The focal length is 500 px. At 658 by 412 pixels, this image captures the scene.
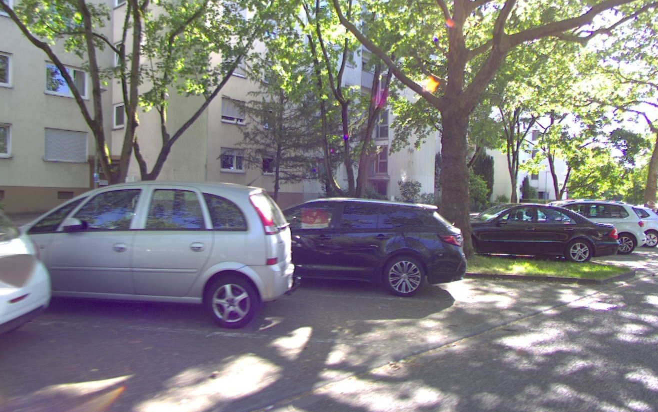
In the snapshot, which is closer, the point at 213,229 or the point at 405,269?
the point at 213,229

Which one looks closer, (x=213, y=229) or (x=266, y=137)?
(x=213, y=229)

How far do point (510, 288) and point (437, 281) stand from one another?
5.87 feet

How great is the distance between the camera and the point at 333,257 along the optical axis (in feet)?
25.7

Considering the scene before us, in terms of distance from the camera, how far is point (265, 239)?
557cm

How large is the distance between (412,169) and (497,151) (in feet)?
69.6

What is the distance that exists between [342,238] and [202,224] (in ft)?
9.35

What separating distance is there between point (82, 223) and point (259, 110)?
885 inches

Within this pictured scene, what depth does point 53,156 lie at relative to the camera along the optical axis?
2034 centimetres

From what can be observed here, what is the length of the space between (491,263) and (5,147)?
61.8ft

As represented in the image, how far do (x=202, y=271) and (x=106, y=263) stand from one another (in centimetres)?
111

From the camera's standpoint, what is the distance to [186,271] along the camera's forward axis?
5487 millimetres

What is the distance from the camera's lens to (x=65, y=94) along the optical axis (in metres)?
20.7

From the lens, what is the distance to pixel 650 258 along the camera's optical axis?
48.8 ft

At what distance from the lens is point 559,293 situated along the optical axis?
863 centimetres

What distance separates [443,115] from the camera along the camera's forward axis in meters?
11.0

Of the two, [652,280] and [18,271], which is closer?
[18,271]

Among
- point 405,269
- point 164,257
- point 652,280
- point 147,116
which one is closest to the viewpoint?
point 164,257

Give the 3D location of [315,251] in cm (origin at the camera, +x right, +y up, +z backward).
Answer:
(-23, -70, -801)

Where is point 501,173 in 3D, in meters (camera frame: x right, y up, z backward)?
(18.44, 3.35, -55.95)

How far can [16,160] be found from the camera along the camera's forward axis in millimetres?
19091

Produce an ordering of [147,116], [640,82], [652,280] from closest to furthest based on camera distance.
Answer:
[652,280] < [147,116] < [640,82]

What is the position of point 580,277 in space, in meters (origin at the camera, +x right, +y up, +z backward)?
(4.74, -1.31, -10.01)
